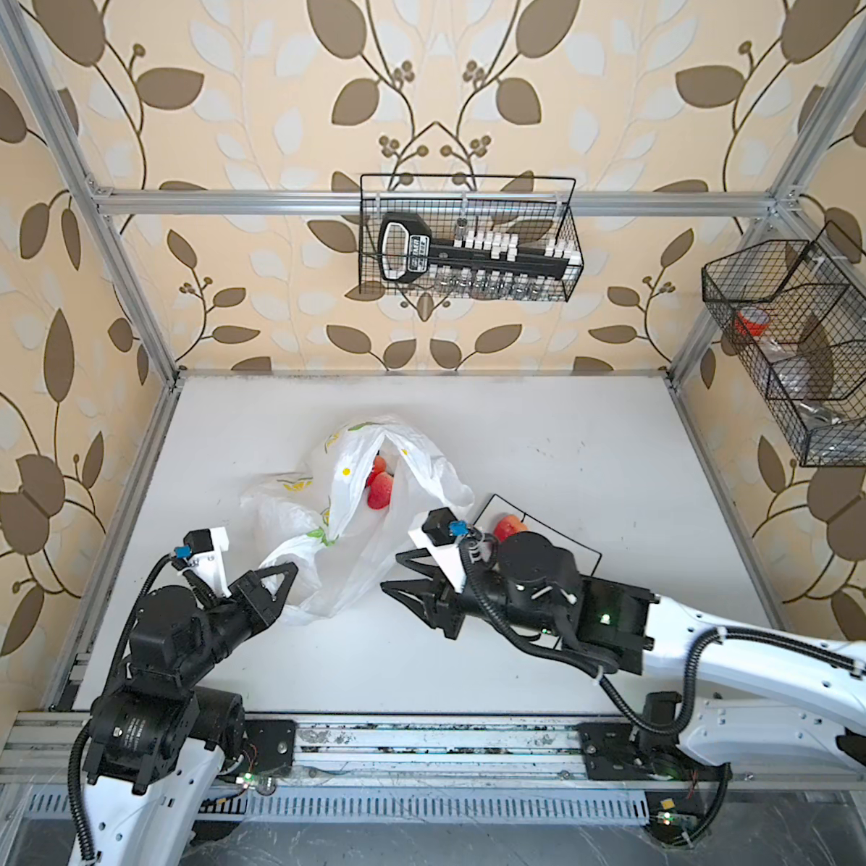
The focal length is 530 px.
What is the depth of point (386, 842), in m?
0.691
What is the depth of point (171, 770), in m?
0.521
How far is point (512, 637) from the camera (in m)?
0.457
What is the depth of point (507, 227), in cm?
96.3
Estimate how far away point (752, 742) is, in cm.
55.3
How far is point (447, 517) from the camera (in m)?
0.568
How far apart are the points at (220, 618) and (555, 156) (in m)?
0.864
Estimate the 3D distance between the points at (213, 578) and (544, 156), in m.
0.825
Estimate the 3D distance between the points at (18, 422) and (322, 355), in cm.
61.0
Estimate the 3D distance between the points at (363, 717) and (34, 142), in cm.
101.0
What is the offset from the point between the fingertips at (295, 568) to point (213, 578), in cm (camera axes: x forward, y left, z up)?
-7.4, 8.5, 0.7
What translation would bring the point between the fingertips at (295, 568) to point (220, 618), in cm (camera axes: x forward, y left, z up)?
-10.8, 6.6, -2.8
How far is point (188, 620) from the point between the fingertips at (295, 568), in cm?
19.8
